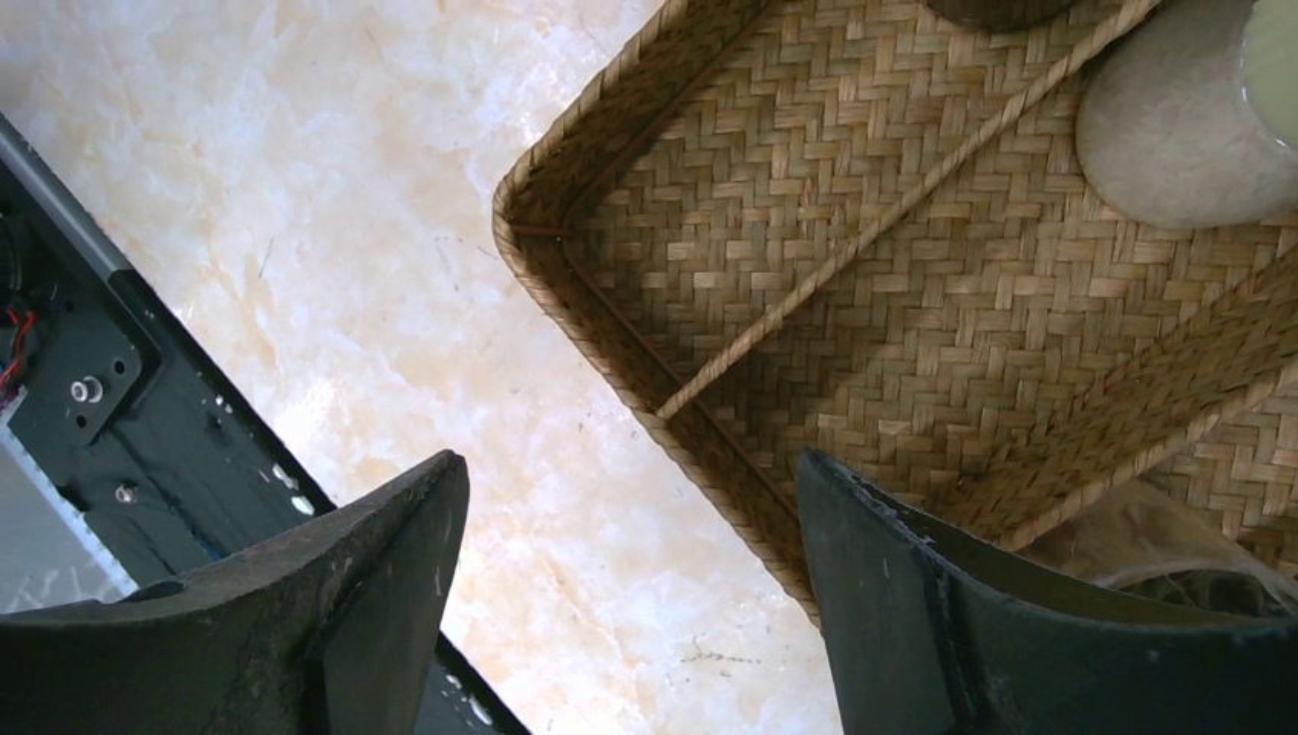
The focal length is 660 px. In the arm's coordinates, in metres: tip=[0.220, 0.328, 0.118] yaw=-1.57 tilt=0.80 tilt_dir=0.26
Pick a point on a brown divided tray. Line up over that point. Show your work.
Brown divided tray: pixel (813, 241)
Spot straight below the gripper: (672, 429)
Offset right in the image: about 0.038 m
Offset up in the image: about 0.058 m
Image right, in the arm's axes = (cos(yaw), sin(yaw)) = (cos(-1.57), sin(-1.57)) = (0.001, -1.000)
Image up, in the arm's axes = (-sin(yaw), cos(yaw)) = (1.000, 0.001)
Move = offset right * image right + offset up * image up = 0.038 * (0.001, -1.000) + 0.058 * (1.000, 0.001) = (0.058, -0.038) m
Target = tip + move = (0.220, 0.328) + (0.058, -0.038) = (0.278, 0.290) m
Distance to move = sqrt(0.058^2 + (-0.038)^2) = 0.069 m
Lined up before moving (within 0.02 m)? 0.069 >= 0.02, so no
